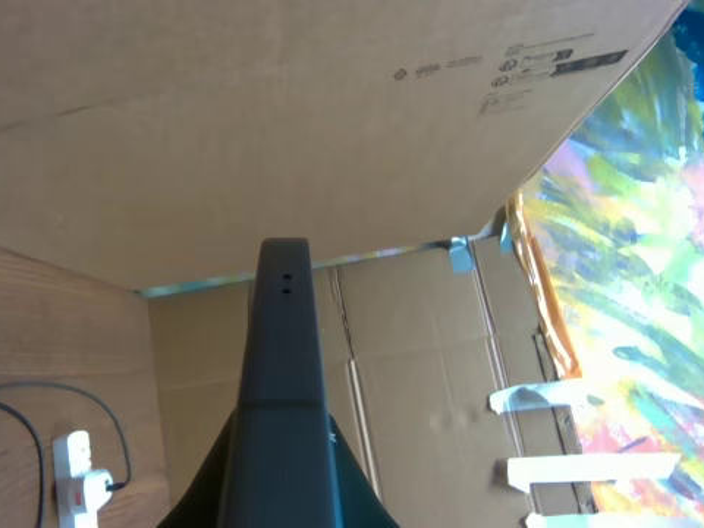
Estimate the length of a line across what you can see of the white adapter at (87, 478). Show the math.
Real size ~ 7.0 cm
Edges: (56, 481), (110, 477)
Size in pixels = sqrt((110 - 56)**2 + (481 - 477)**2) = 54 px
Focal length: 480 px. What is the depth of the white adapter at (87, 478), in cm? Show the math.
Depth = focal length * real size / size in pixels = 480 * 7.0 / 54 = 62.2 cm
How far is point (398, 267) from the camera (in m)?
1.06
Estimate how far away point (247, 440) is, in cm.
7.2
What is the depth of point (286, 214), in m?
0.70
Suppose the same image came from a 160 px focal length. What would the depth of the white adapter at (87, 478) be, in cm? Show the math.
Depth = focal length * real size / size in pixels = 160 * 7.0 / 54 = 20.7 cm
